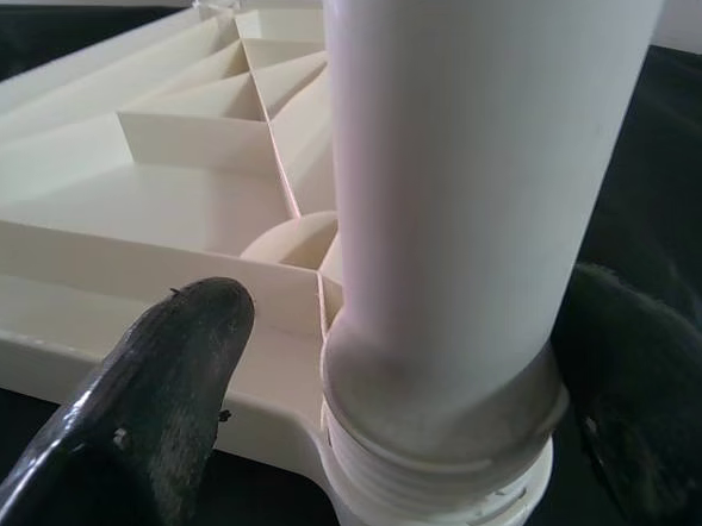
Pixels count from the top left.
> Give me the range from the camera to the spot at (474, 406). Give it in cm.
7.3 centimetres
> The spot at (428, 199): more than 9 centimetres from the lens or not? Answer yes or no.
No
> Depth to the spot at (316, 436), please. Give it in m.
0.104 metres
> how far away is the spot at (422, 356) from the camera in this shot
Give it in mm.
69 millimetres
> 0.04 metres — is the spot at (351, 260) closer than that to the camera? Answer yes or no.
No
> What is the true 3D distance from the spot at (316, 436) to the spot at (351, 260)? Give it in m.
0.052 metres
